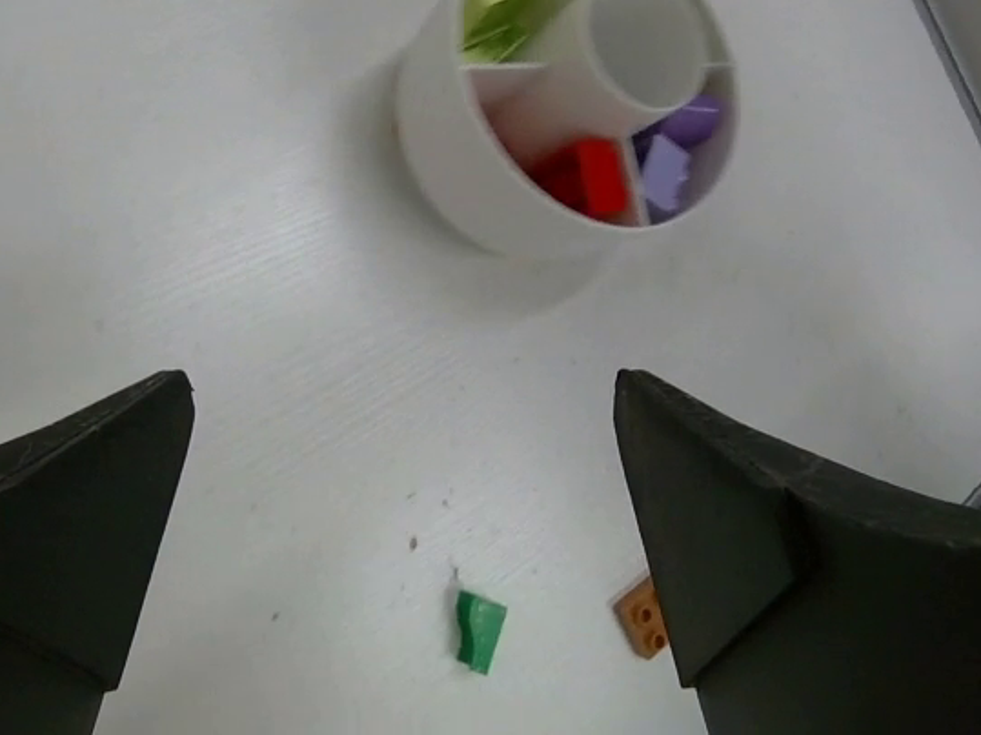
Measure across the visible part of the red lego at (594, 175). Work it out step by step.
True size ≈ 3.8 cm
Opposite edges: (550, 153), (628, 193)
Size in the image = √((628 - 550)² + (193 - 153)²) = 88 px
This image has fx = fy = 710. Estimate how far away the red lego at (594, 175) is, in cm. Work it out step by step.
Distance from the camera = focal length × true size / size in the image = 710 × 3.8 / 88 = 30.7 cm
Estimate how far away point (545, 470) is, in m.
0.374
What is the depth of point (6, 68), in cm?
30.3
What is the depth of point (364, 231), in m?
0.355
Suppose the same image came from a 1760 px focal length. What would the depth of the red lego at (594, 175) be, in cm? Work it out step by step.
Distance from the camera = focal length × true size / size in the image = 1760 × 3.8 / 88 = 76.0 cm
